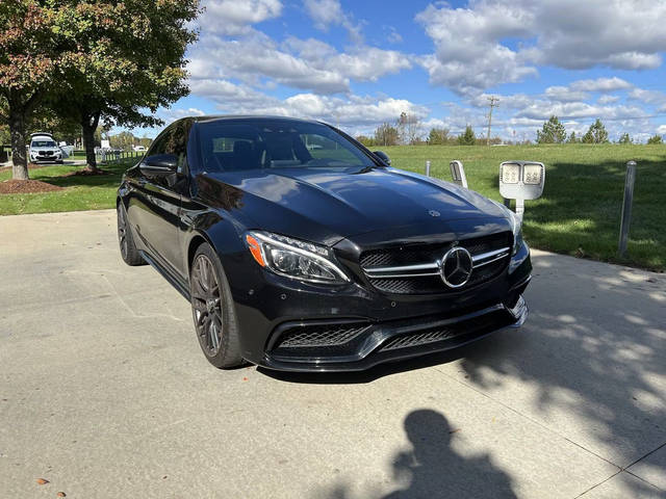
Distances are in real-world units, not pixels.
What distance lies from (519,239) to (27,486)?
2.97 m

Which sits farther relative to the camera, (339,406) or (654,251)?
(654,251)

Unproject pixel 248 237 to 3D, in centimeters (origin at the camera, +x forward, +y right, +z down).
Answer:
(280, -45, -6)

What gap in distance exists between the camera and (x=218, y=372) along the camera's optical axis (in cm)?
323

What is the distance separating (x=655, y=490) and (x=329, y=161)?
3042mm

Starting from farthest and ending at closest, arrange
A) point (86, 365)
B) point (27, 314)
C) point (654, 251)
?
point (654, 251) → point (27, 314) → point (86, 365)

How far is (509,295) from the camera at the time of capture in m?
3.16

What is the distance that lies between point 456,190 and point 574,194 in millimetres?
8637

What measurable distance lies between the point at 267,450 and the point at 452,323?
117cm

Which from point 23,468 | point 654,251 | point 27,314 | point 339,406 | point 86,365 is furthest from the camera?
point 654,251

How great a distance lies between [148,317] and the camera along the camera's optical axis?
167 inches

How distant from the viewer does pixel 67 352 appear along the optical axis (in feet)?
11.6

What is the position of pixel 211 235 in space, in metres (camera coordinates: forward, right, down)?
(3.10, -0.72, -0.08)

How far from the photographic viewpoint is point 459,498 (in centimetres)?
212

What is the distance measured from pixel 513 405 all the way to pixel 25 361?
3048 mm

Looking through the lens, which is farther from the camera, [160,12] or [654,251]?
[160,12]

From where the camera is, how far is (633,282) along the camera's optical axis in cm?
511

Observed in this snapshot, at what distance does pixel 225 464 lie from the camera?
234cm

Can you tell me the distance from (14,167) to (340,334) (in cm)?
1561

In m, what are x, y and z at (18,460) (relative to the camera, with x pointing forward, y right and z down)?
(2.37, -1.42, 0.95)

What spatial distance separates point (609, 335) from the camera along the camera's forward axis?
3756 millimetres

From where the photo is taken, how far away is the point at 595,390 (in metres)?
2.98

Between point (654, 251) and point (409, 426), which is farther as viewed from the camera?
point (654, 251)
